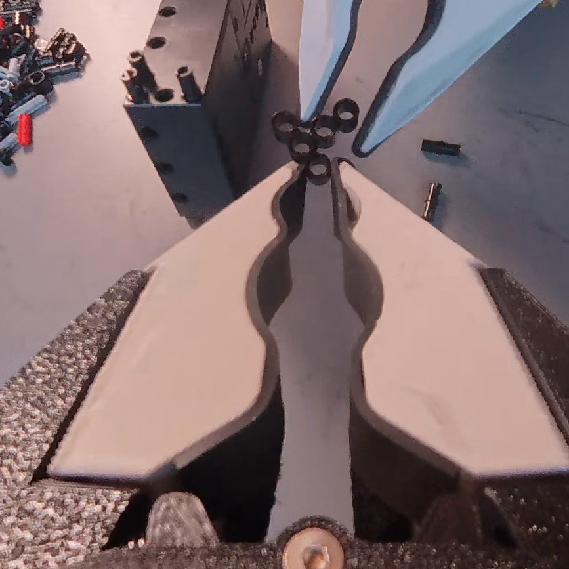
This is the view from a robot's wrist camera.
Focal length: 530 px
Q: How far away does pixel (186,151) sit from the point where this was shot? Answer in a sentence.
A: The camera sees pixel (186,151) at a depth of 17 cm.
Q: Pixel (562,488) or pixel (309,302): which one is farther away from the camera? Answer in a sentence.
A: Between pixel (309,302) and pixel (562,488), the one that lies farther from the camera is pixel (309,302).
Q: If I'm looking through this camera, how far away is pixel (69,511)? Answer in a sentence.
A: The camera sees pixel (69,511) at a depth of 7 cm.
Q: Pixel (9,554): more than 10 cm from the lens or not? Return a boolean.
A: False
